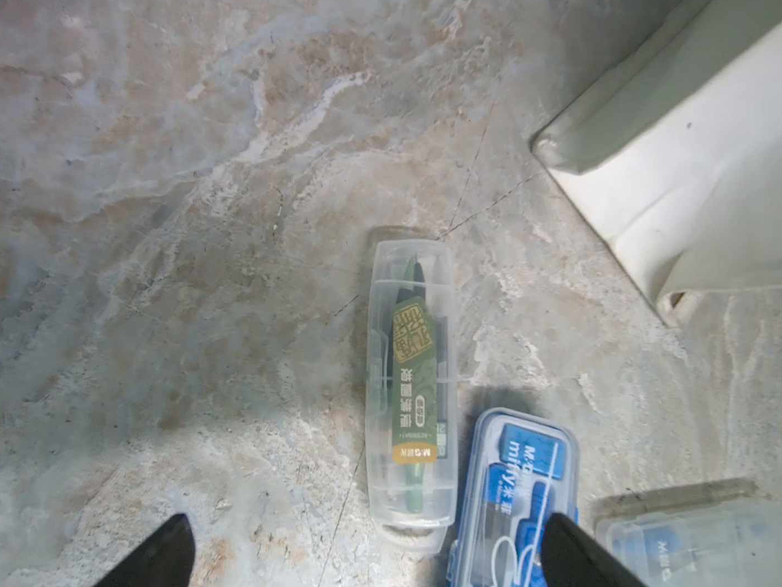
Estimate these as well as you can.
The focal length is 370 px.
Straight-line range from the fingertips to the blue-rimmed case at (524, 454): 11.7 centimetres.
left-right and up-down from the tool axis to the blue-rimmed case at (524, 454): 7.7 centimetres right; 5.1 centimetres down.
